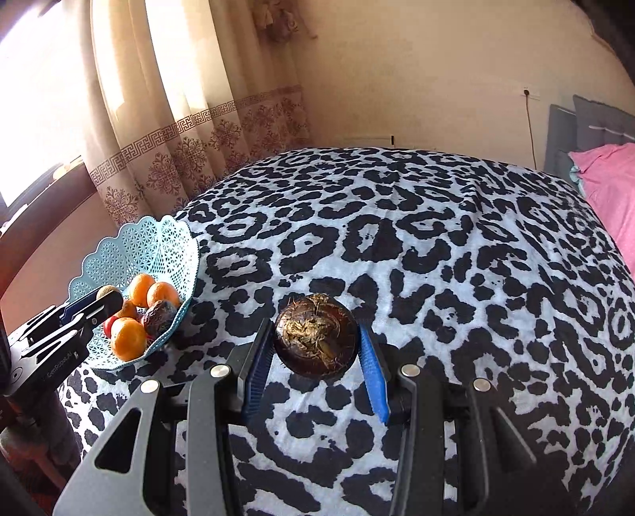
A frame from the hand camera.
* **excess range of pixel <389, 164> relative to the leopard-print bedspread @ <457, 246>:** 16 cm
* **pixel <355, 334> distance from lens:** 11 cm
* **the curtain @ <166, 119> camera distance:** 55 cm
